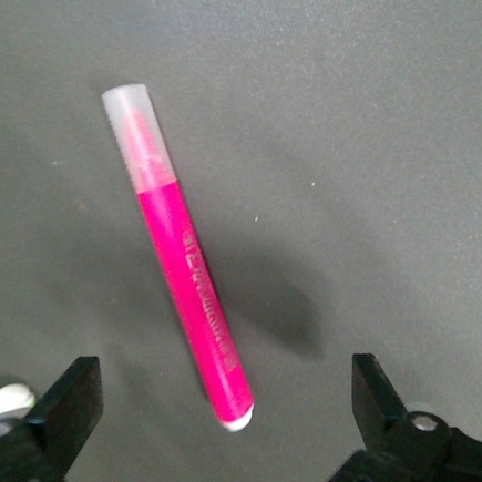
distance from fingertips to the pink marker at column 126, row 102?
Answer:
About 10.9 cm.
